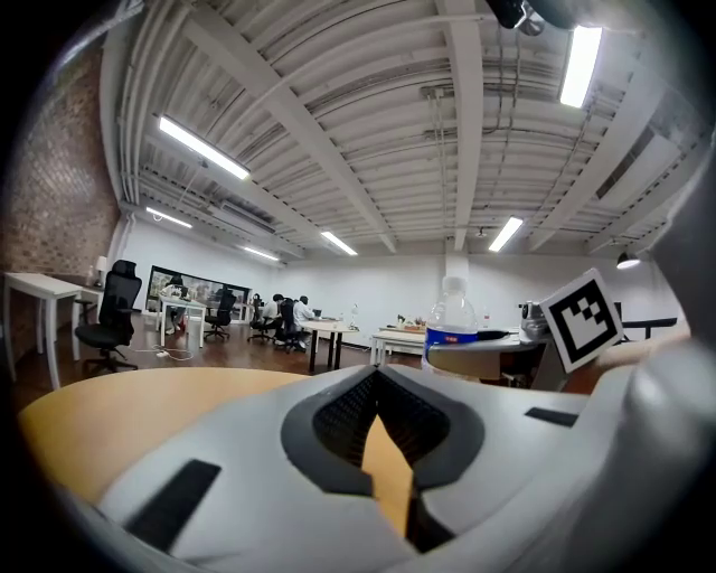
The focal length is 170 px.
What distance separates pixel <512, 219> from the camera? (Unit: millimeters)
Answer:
1736 millimeters
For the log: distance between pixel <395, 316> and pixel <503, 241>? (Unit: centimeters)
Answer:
257.6 centimeters
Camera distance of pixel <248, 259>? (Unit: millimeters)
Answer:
4181 millimeters
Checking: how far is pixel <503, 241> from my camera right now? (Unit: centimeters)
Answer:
229.0 centimeters
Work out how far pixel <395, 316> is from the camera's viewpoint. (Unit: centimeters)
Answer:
368.5 centimeters
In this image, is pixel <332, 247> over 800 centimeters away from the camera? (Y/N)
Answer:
N
